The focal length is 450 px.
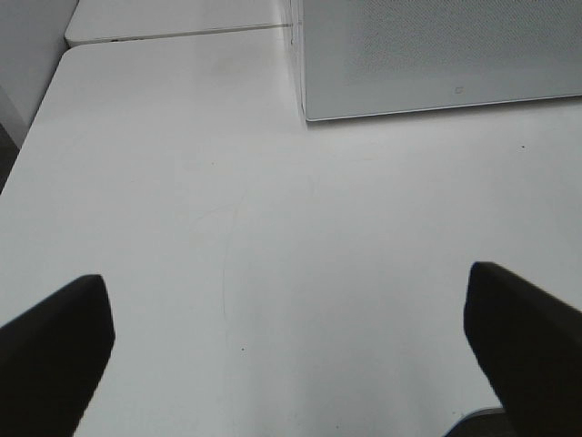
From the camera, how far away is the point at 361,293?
0.404 meters

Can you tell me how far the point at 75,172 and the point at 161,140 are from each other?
0.103 metres

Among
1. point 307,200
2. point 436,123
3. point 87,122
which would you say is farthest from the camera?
point 87,122

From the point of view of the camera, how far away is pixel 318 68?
1.545ft

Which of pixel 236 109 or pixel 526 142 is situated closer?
pixel 526 142

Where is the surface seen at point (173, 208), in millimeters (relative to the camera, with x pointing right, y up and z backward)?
(-124, -11, -480)

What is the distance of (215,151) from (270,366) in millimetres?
263

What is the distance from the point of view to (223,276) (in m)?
0.423

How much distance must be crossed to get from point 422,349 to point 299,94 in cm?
33.0

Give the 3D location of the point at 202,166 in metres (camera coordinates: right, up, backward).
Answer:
(-0.100, 0.037, -0.518)

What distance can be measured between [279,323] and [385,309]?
93 millimetres

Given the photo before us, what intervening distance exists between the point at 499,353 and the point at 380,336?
28.4cm

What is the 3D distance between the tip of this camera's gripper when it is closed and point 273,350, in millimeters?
272

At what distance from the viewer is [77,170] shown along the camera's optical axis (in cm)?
52.5

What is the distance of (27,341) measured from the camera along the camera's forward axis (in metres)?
0.086

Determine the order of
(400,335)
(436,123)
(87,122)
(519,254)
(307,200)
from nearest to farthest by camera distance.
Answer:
(400,335) < (519,254) < (307,200) < (436,123) < (87,122)

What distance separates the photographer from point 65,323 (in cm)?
9.9

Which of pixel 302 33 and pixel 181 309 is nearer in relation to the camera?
pixel 181 309

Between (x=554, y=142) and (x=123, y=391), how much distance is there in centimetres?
50.1

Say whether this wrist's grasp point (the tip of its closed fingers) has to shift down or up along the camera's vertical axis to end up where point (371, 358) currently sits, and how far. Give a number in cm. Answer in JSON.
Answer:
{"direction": "down", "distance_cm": 9.8}

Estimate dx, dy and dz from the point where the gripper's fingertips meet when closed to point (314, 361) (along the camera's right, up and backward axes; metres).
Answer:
(0.020, -0.101, -0.247)

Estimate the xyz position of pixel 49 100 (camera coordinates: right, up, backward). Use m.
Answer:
(-0.325, 0.133, -0.614)

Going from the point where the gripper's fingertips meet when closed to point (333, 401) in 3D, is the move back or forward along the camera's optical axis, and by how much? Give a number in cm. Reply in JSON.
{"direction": "forward", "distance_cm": 22.7}

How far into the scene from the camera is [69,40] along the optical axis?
70.7 centimetres

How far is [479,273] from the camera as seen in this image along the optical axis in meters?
0.114

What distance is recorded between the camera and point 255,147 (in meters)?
0.533

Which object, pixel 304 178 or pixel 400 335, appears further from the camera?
pixel 304 178
